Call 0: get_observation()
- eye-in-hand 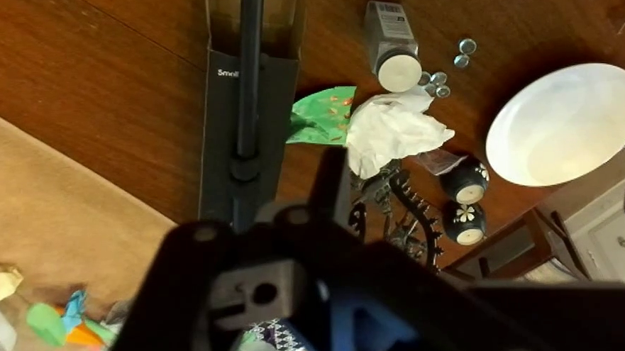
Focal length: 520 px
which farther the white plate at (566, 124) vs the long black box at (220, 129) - The white plate.
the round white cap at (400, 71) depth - 494 millimetres.
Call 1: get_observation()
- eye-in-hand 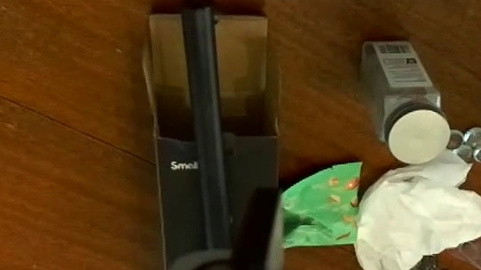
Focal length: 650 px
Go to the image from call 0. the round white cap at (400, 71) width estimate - 41 millimetres.
